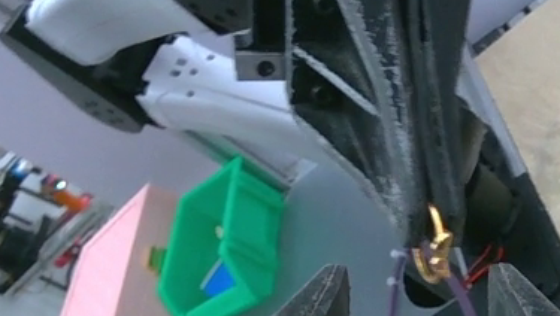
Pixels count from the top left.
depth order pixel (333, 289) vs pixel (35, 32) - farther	Pixel (35, 32)
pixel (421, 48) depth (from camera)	17 centimetres
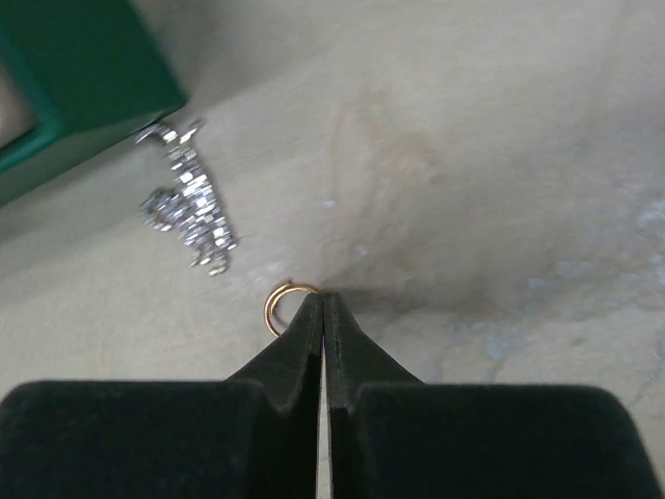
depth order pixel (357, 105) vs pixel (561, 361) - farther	Pixel (561, 361)
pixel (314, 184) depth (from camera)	14 centimetres
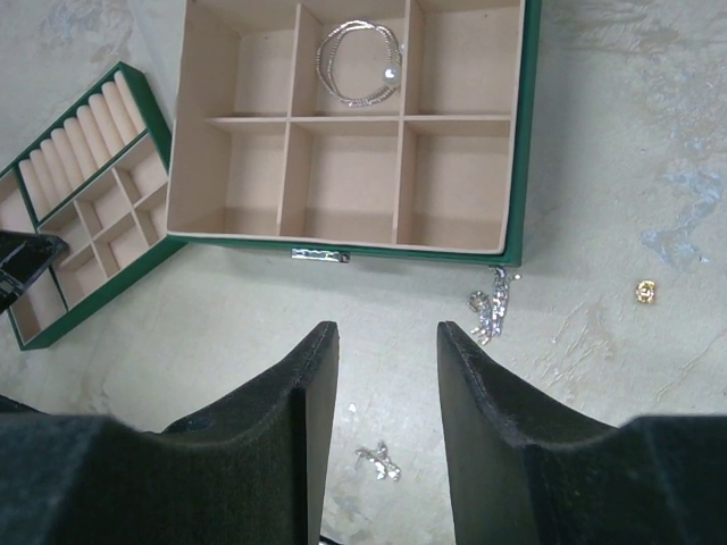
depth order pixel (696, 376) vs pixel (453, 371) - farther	Pixel (696, 376)
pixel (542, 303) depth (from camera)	30 centimetres
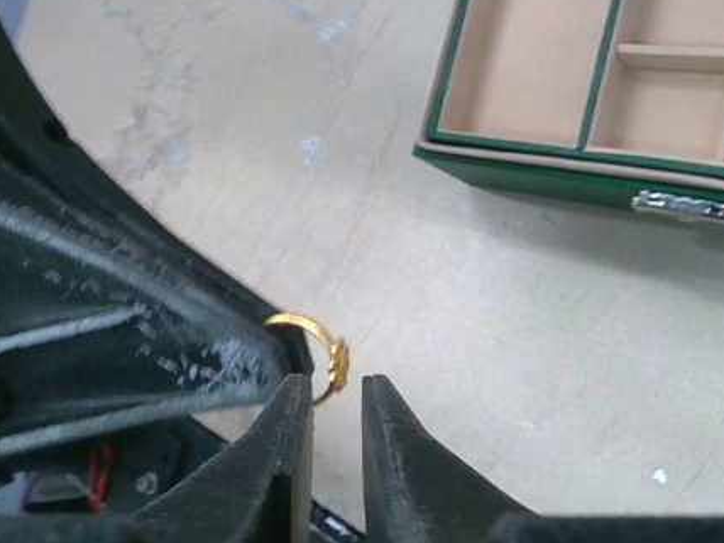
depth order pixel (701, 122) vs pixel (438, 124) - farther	Pixel (438, 124)
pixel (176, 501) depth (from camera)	8 centimetres
